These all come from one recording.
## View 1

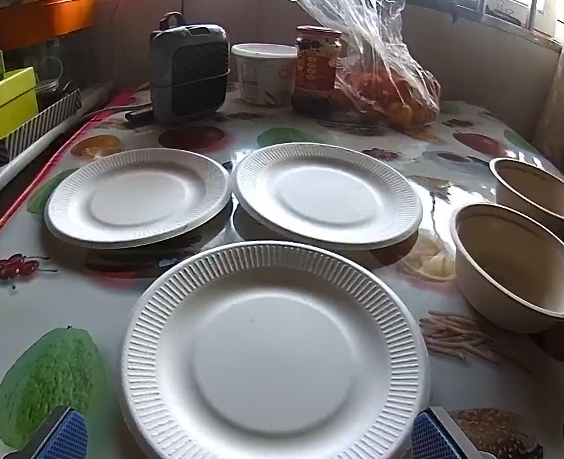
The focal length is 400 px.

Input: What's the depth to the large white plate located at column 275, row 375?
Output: Around 0.209 meters.
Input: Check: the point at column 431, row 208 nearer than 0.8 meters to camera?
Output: Yep.
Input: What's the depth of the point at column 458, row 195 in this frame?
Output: Around 0.419 meters.
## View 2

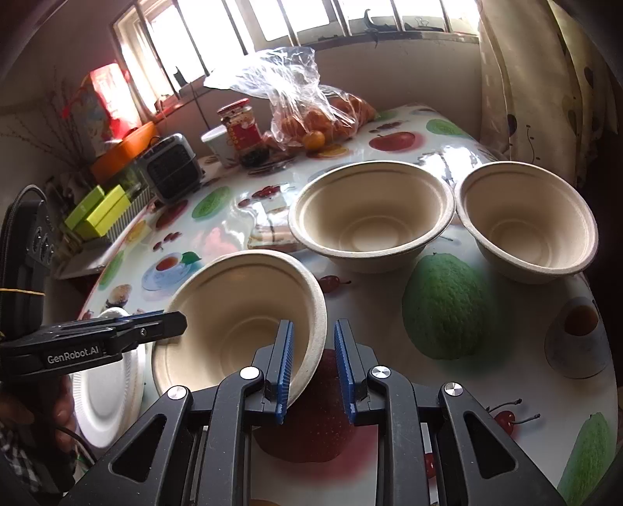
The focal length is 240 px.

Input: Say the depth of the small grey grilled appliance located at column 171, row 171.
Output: Around 0.411 meters.
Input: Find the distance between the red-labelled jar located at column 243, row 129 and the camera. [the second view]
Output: Around 0.381 meters.
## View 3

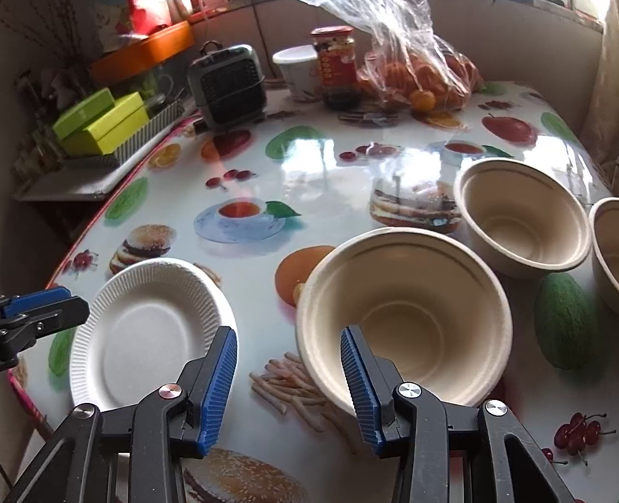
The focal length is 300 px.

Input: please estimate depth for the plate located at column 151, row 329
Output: Around 0.230 meters.
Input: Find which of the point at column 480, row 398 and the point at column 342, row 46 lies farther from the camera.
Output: The point at column 342, row 46.
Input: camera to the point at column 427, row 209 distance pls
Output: Around 0.274 meters.
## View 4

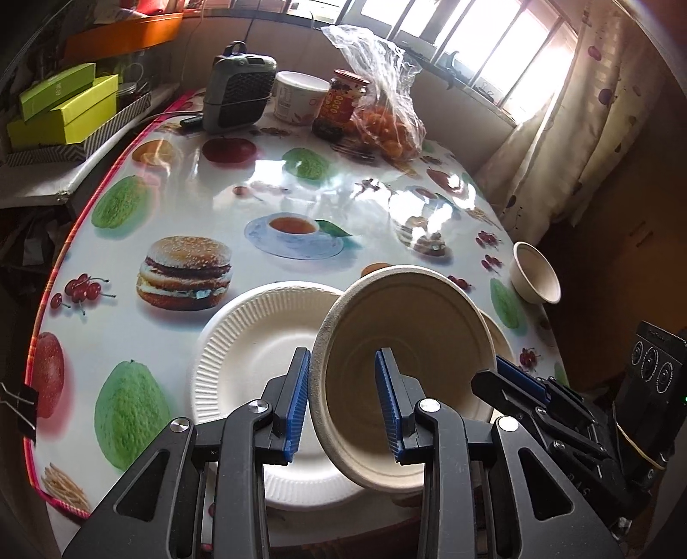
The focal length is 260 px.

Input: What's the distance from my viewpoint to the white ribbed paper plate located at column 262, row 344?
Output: Around 0.196 meters.
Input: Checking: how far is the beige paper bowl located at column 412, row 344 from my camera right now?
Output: Around 0.178 meters.
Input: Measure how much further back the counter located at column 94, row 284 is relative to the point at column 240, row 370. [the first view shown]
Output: Around 0.055 meters.
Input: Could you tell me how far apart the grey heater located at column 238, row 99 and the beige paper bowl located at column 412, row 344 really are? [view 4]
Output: Around 0.400 meters.
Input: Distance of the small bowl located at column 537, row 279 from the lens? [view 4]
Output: Around 0.409 meters.
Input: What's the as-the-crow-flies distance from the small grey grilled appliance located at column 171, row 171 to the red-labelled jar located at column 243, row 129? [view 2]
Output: Around 0.179 meters.
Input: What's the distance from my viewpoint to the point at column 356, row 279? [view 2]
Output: Around 0.192 meters.
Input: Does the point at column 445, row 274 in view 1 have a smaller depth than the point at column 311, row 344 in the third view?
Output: Nope.
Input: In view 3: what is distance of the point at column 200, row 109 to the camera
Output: Around 0.429 meters.
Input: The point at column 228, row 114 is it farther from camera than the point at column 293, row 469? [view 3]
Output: Yep.
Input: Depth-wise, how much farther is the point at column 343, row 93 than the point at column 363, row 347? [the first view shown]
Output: Around 0.369 meters.
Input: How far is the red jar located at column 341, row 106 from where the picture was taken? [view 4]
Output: Around 0.378 meters.
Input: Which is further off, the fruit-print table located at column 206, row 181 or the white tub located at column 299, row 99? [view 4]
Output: The white tub.
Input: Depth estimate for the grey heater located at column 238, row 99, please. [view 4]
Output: Around 0.299 meters.
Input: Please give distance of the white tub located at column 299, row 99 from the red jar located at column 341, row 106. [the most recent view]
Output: Around 0.083 meters.
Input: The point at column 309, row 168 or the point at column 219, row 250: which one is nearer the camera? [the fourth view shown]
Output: The point at column 219, row 250.
